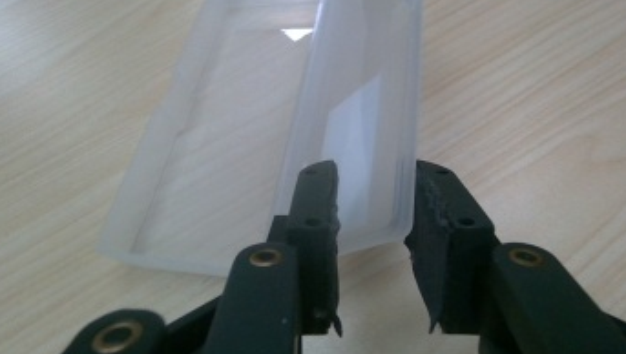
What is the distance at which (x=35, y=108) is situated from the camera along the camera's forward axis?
0.237 metres

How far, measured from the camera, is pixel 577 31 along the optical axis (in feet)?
0.629

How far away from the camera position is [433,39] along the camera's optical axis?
0.207 metres

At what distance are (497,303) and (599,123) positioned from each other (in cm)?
14.2

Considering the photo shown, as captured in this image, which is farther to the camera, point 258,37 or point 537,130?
point 258,37

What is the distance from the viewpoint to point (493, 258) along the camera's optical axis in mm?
72

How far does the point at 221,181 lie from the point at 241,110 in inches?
1.64

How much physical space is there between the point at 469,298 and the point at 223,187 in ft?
0.436

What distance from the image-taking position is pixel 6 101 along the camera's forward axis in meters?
0.246

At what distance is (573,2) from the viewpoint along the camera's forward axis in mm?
201

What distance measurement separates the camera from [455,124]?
180 millimetres

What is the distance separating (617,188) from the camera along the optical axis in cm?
15.2

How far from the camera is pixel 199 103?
0.216 m

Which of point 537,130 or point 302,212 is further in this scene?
point 537,130

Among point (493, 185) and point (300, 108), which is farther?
point (300, 108)

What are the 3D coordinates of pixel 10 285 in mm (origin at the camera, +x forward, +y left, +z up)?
(185, 135, -48)

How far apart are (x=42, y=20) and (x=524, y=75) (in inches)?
12.10

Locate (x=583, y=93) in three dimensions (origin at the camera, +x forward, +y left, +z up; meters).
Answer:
(0.175, -0.125, 0.038)

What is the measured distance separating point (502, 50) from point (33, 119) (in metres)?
0.260

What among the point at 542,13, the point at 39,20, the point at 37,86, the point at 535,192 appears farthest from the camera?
the point at 39,20

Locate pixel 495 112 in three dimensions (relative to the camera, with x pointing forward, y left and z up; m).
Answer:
(0.179, -0.085, 0.030)

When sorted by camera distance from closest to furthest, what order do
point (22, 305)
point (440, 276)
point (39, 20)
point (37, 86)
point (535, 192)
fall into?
point (440, 276) → point (535, 192) → point (22, 305) → point (37, 86) → point (39, 20)

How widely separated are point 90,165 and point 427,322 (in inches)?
7.07
